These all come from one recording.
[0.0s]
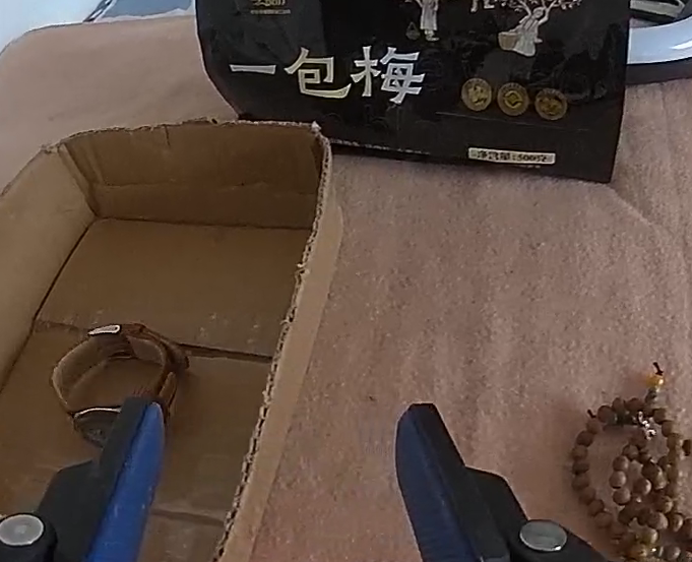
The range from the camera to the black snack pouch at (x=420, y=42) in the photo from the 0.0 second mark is 30.4 cm.
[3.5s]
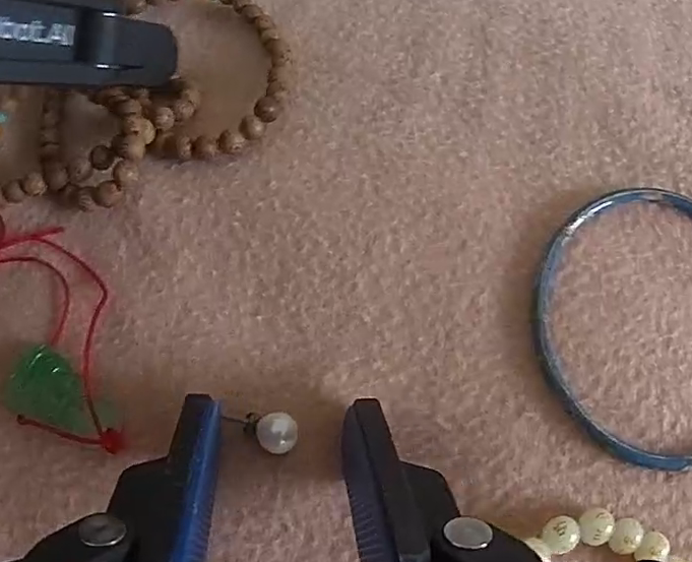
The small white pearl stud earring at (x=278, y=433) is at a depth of 12.3 cm.
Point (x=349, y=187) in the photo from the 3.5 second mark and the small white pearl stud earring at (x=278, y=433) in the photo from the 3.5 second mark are 6.3 cm apart.
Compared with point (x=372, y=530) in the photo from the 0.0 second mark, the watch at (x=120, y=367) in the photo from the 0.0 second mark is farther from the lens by 5.8 cm.
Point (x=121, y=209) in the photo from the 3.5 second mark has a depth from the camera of 15.1 cm.
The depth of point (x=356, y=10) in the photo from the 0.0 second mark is 30.4 cm.
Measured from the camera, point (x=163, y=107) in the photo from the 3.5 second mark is 15.6 cm away.
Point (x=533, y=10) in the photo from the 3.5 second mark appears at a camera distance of 18.5 cm.
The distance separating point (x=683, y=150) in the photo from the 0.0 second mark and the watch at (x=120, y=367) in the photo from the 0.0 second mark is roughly 33.2 cm.
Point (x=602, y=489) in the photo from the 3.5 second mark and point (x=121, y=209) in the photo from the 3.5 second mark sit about 13.2 cm from each other.
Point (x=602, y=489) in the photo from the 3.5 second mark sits 12.0 cm from the camera.
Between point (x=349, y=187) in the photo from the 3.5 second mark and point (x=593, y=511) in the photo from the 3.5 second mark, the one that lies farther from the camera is point (x=349, y=187) in the photo from the 3.5 second mark.
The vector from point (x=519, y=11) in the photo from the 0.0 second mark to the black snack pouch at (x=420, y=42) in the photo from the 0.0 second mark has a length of 5.5 cm.
